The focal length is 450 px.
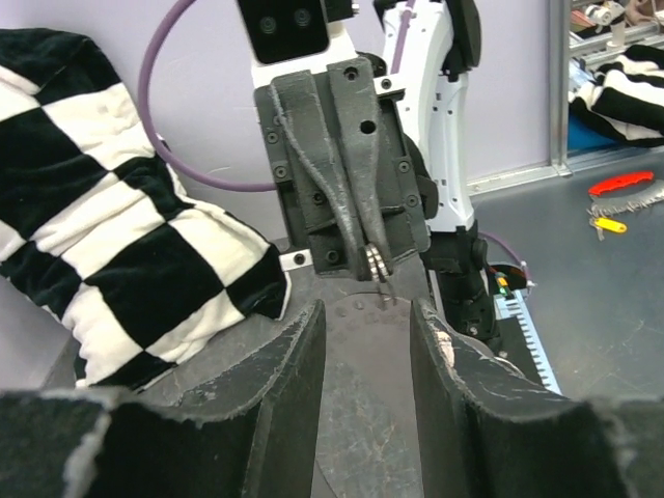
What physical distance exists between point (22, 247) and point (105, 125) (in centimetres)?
22.8

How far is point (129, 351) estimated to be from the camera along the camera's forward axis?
2.338ft

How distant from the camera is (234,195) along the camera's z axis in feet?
3.094

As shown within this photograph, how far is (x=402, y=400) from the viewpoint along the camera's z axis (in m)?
0.586

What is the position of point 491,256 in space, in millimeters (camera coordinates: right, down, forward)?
(268, 13, 734)

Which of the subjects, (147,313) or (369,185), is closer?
(369,185)

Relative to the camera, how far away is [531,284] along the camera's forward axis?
25.89 inches

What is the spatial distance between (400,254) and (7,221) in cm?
69.8

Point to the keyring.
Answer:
(376, 261)

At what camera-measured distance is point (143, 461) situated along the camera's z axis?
3.9 centimetres

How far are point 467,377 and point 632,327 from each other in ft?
1.976

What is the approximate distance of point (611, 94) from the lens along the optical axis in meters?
0.766

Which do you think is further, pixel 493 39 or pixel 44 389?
pixel 44 389

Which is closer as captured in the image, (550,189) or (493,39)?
(493,39)

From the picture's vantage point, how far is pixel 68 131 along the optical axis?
2.372 ft

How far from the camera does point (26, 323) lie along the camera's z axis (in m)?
0.871

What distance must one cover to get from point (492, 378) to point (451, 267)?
0.533m

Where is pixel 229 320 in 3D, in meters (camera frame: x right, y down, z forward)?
(-0.172, 0.121, 0.782)
